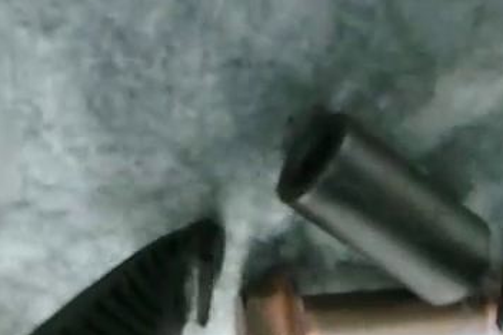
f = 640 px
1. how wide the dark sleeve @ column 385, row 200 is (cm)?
about 1.6 cm
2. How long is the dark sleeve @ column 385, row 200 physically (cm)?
about 3.8 cm
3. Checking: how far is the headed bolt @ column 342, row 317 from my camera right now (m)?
about 0.109 m
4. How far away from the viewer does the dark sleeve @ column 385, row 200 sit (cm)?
about 9.7 cm
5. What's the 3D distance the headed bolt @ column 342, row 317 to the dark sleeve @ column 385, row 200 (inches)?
about 1.0 in
